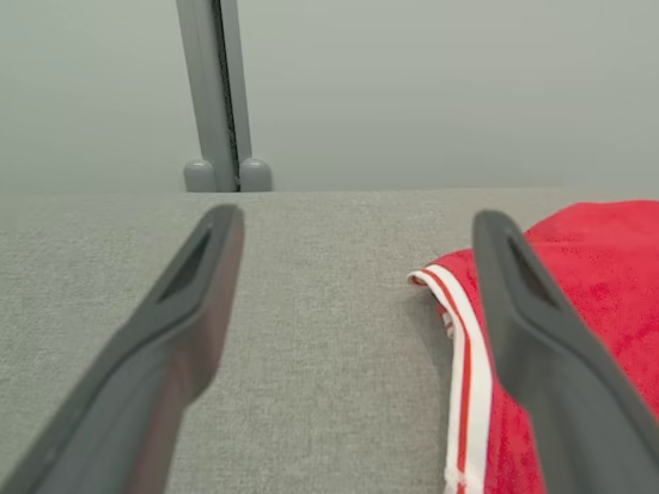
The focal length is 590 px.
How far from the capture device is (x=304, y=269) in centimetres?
36.6

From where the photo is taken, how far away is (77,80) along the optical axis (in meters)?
0.683

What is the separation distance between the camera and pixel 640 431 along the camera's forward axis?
0.065m

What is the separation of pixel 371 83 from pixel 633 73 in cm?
30.5

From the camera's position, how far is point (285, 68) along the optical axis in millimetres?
663

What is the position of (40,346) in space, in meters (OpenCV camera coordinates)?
(-0.151, 0.051, 0.317)

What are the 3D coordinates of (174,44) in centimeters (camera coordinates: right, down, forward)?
(-17.7, -23.0, 65.5)

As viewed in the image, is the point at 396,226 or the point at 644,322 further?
the point at 396,226

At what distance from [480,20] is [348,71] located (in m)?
0.158

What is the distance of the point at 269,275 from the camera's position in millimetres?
361

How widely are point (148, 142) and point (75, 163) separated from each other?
10.0 centimetres

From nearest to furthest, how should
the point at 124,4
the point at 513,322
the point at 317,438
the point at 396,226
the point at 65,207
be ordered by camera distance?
the point at 513,322 < the point at 317,438 < the point at 396,226 < the point at 65,207 < the point at 124,4

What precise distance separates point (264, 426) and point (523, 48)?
0.532 metres

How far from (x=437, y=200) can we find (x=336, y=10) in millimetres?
294

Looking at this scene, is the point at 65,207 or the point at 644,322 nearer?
the point at 644,322

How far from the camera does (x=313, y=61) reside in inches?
25.86

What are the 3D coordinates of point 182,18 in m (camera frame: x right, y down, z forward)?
(-0.164, -0.254, 0.636)

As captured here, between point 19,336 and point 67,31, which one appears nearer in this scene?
point 19,336

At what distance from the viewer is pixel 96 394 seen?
75mm

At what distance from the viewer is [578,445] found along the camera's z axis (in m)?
0.067

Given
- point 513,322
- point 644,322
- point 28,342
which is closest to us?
point 513,322

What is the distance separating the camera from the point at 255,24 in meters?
0.636

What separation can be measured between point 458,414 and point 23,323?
240 millimetres
